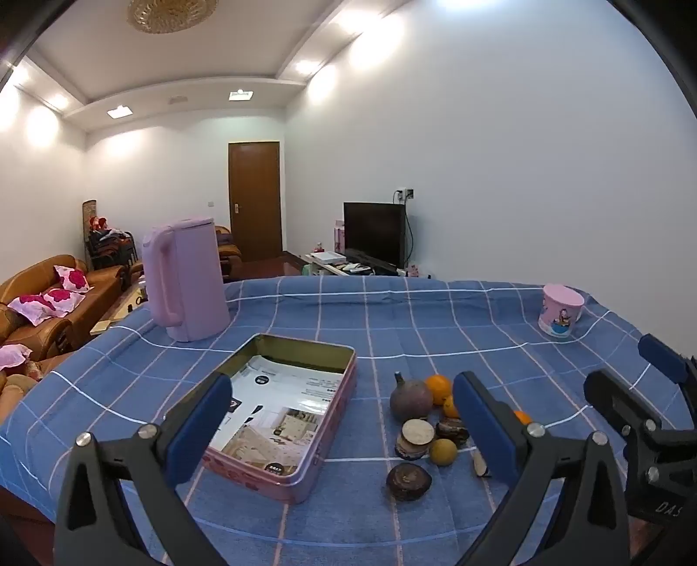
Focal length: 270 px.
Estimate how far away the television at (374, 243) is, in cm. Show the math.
Physical size ≈ 48.6 cm
Endpoints: (374, 266), (375, 203)
Apparent size = √((375 - 374)² + (266 - 203)²) = 63 px
Depth = focal length × physical size / apparent size = 270 × 48.6 / 63 = 208.3 cm
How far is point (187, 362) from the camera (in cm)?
36.6
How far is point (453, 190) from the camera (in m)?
1.394
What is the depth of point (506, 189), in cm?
107.2
